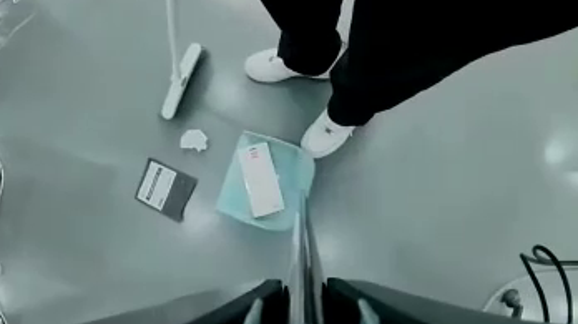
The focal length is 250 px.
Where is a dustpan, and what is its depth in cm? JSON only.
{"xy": [230, 203], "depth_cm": 70.7}
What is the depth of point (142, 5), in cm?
76.0
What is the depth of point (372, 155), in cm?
76.2
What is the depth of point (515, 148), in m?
0.809
